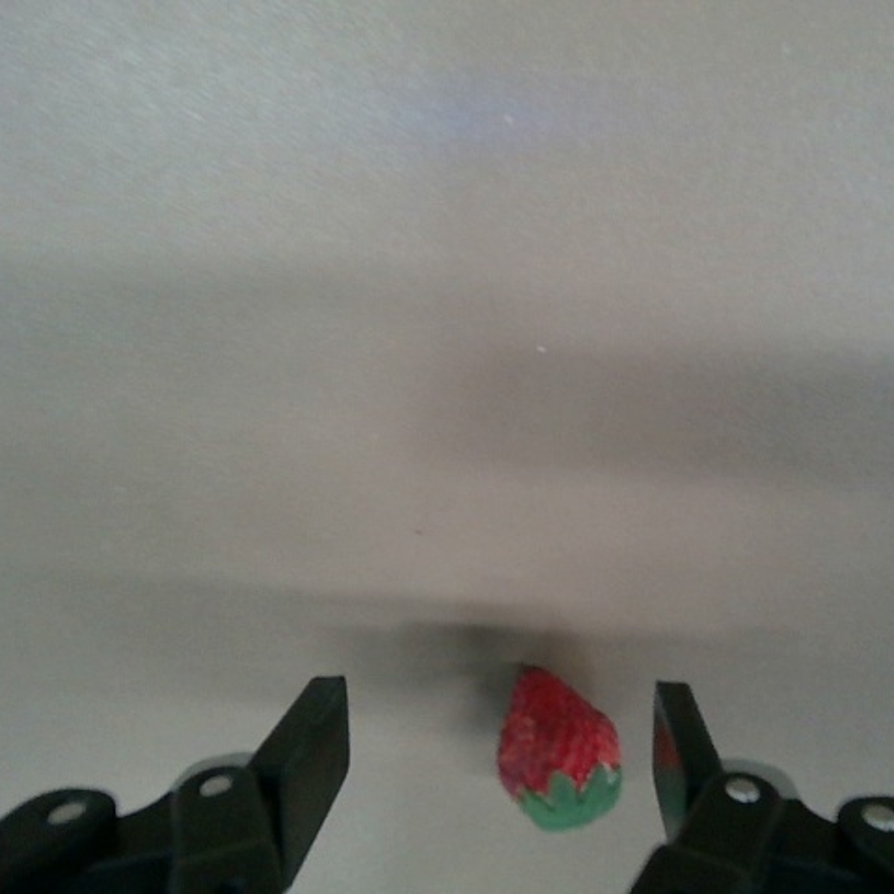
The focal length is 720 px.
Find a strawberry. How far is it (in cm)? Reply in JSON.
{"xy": [557, 749], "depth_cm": 17.4}
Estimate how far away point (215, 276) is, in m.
0.17
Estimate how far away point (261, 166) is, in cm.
16.1
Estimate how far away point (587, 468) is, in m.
0.18
